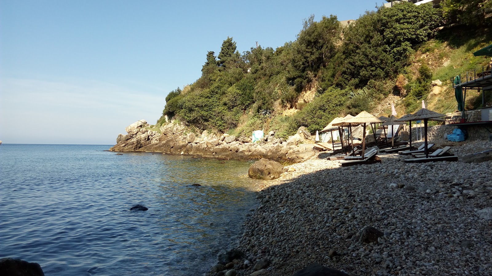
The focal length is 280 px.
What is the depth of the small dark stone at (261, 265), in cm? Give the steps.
Endpoints: (254, 270), (269, 261)
Real size ≈ 34.9 cm
Size in pixels = √((269 − 254)² + (270 − 261)²) = 17 px
Depth = focal length × real size ÷ size in pixels = 280 × 34.9 ÷ 17 = 574.8 cm
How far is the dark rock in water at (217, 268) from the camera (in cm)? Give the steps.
Endpoints: (210, 270), (224, 268)
Real size ≈ 31.3 cm
Size in pixels = √((224 − 210)² + (270 − 268)²) = 14 px
Depth = focal length × real size ÷ size in pixels = 280 × 31.3 ÷ 14 = 626.0 cm
